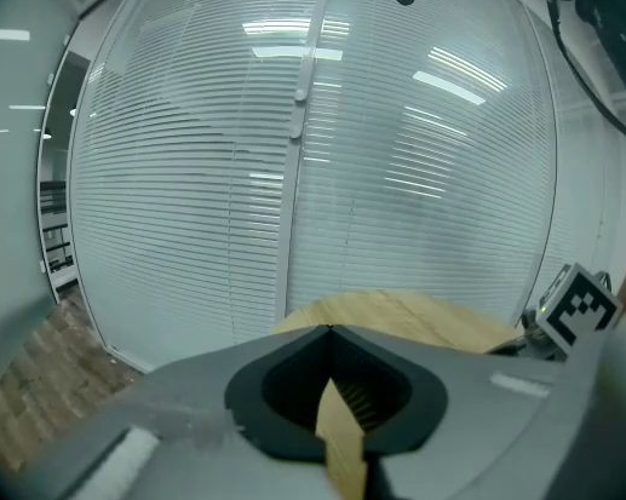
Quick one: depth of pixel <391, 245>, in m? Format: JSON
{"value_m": 0.458}
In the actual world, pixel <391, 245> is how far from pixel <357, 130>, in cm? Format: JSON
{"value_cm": 30.4}
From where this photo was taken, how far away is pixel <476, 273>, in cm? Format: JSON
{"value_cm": 48.3}
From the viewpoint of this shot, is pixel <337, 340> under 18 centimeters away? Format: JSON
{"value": true}
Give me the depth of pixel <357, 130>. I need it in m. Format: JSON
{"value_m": 0.366}
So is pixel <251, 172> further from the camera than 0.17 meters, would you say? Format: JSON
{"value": true}
